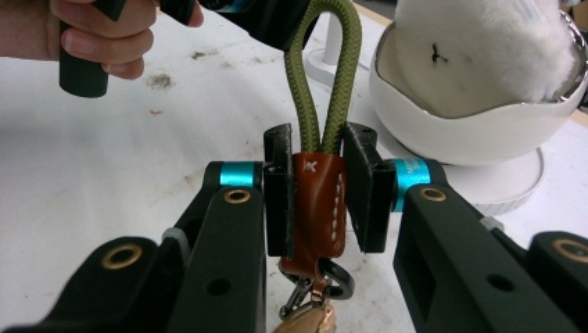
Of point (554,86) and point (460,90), point (554,86) is higher.
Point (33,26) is 92 mm above the work surface.
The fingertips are 91 mm off the work surface.
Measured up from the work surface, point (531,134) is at 69 mm.
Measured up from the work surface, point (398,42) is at 76 mm.
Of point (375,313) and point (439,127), point (439,127) is higher.
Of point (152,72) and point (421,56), point (421,56) is higher.
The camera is 176 mm above the work surface.
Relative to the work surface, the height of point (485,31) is 115 mm.
